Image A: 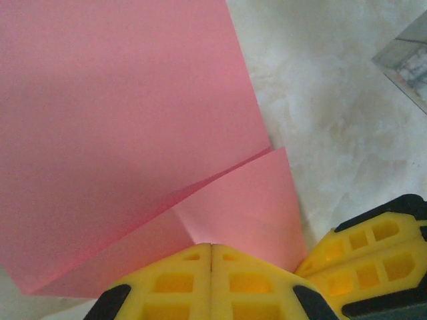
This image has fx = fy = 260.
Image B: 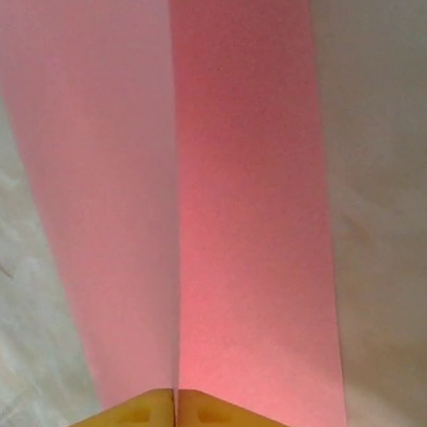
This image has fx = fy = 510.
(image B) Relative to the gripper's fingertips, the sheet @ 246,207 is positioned 0.013 m to the right, 0.036 m up and 0.015 m forward.
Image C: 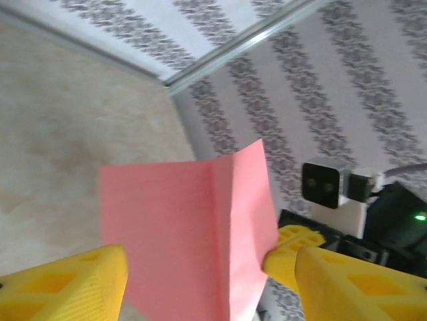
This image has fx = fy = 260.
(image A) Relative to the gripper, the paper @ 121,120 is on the left.
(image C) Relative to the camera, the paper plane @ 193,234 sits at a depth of 0.189 m.
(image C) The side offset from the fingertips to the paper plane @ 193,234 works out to 0.012 m to the left.
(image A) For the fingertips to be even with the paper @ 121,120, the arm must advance 0.014 m.
